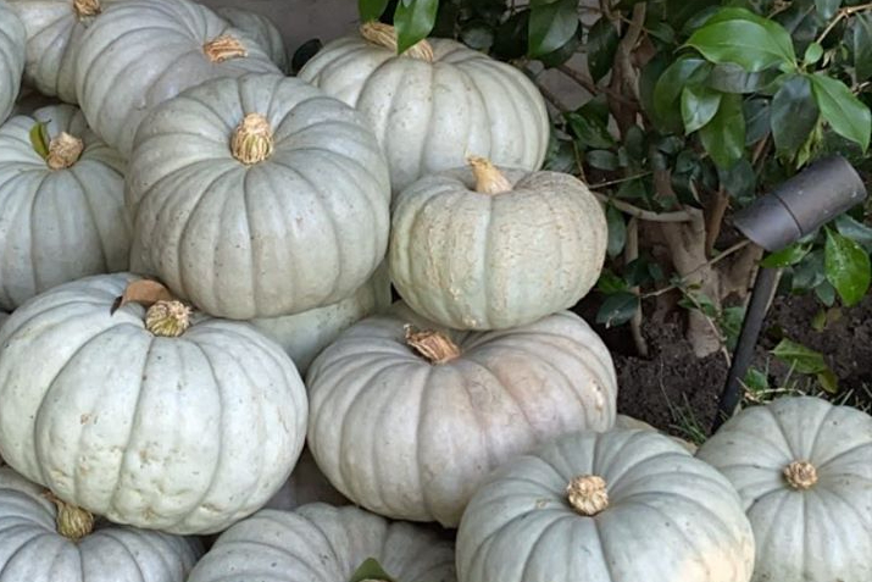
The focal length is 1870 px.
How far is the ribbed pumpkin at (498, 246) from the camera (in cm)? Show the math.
Edges: (388, 246), (607, 246)
Physical span: about 33.2 cm
Apparent span = 607 - 388 = 219 px
Depth = focal length * physical span / apparent span = 1870 * 33.2 / 219 = 283.5 cm
